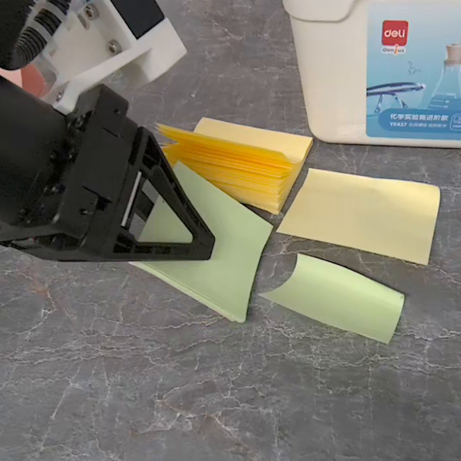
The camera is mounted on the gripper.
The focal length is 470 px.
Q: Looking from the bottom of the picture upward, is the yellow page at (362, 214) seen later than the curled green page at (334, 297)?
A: Yes.
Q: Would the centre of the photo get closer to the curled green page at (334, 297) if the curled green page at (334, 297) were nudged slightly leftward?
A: Yes.
